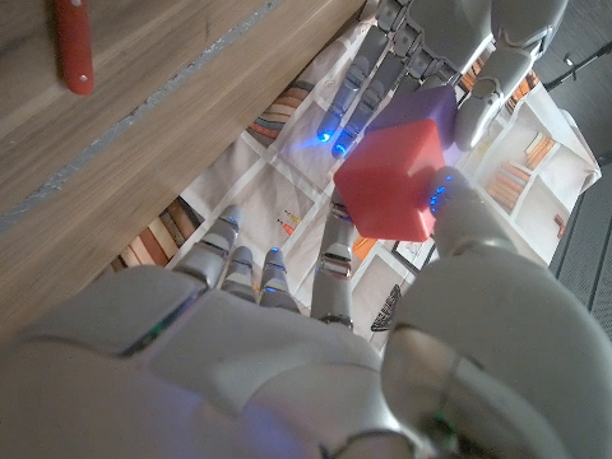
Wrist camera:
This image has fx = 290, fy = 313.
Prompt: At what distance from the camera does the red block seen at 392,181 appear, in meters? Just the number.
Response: 0.132

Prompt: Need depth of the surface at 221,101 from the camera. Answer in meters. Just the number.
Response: 0.456

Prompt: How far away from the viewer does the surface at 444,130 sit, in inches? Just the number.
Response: 6.0

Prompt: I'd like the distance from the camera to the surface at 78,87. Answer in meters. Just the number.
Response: 0.232

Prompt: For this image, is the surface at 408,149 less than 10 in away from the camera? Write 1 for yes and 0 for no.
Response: 1

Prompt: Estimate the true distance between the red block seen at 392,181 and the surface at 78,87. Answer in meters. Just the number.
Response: 0.244

